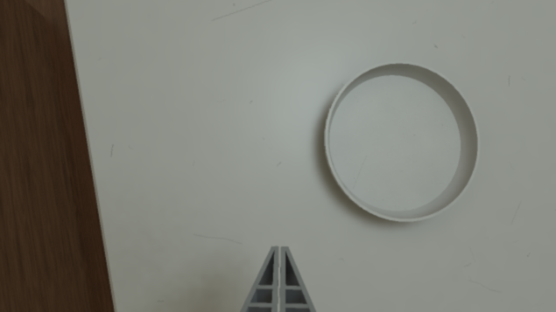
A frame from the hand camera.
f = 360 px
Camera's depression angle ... 82°
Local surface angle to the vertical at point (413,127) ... 90°
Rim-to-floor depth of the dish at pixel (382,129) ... 1cm
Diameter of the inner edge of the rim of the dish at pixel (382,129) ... 9cm
